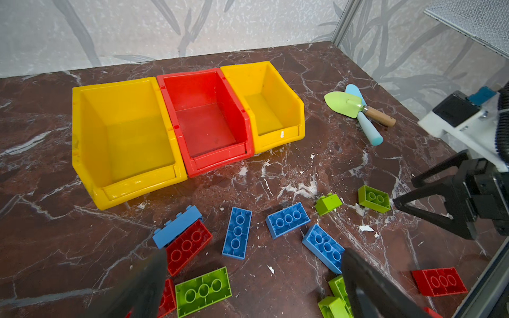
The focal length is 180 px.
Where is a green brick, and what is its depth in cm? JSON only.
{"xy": [329, 202], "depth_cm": 30.2}
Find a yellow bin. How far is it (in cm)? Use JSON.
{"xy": [128, 161], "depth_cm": 31.0}
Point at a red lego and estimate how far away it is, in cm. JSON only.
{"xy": [439, 282], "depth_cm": 27.3}
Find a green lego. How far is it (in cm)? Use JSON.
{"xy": [373, 199], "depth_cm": 33.3}
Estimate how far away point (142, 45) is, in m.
0.455
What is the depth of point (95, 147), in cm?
26.9
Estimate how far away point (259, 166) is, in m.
0.354
